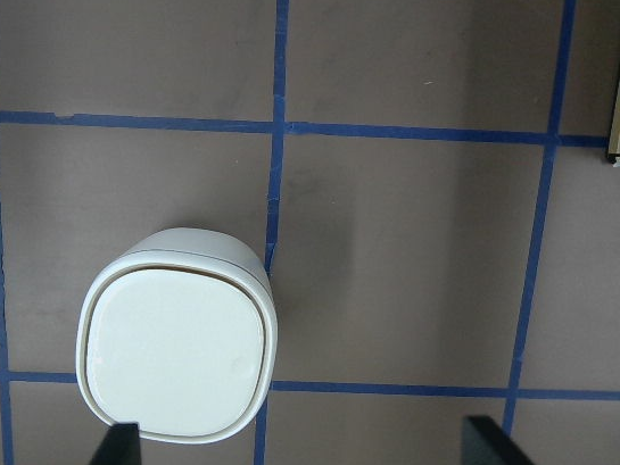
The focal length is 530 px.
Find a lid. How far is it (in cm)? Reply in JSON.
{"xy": [173, 335], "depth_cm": 34.1}
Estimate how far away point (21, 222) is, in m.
0.461
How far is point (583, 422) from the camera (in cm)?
50.5
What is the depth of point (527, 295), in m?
0.478
